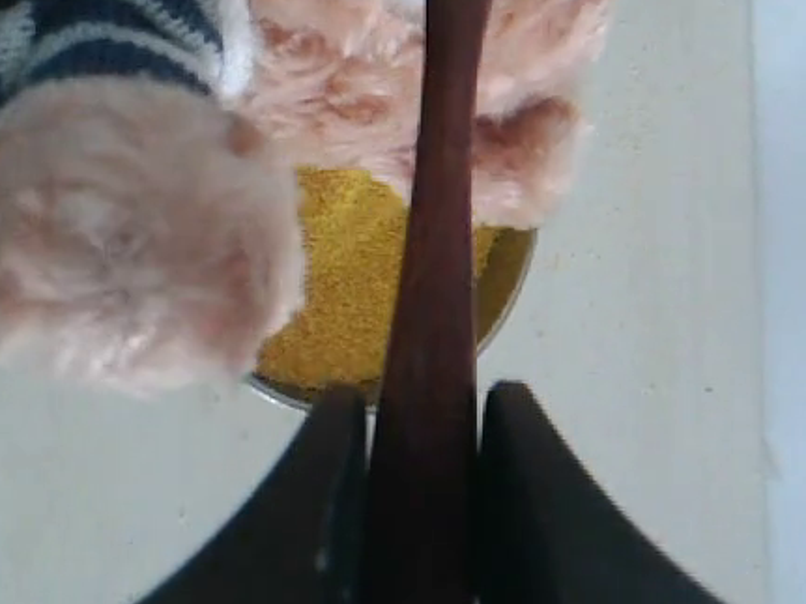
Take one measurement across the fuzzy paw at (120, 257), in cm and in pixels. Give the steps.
Real span ≈ 4.0 cm
Edge pixels: (120, 79), (120, 386)
Span in pixels = 386 - 79 = 307 px
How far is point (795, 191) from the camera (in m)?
0.499
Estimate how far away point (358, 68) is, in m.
0.183
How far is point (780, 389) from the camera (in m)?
0.519
